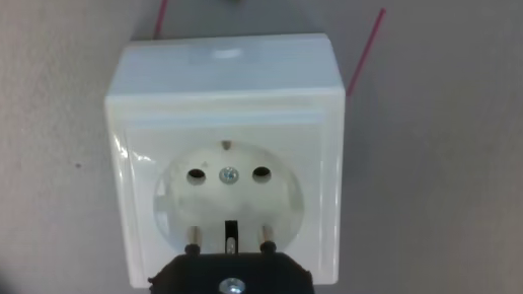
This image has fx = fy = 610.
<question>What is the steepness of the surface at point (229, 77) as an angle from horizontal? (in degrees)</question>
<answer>89</answer>
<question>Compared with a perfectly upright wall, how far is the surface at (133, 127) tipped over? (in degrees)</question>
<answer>80</answer>
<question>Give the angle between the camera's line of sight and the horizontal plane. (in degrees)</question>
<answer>63</answer>
